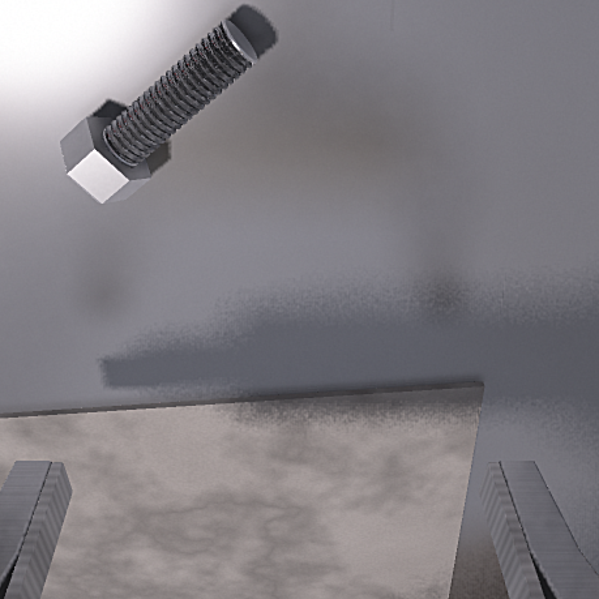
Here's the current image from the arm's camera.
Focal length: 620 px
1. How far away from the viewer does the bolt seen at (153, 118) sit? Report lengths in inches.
Close to 3.8 inches.
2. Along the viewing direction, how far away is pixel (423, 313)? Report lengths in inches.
It's 5.4 inches away.
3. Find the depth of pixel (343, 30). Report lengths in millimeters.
That's 98 millimeters.
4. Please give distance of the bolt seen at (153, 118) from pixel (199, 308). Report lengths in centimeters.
I'd say 4.8 centimeters.
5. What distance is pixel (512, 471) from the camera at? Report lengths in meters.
Pixel (512, 471) sits about 0.121 meters away.
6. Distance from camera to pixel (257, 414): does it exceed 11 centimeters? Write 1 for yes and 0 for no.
1
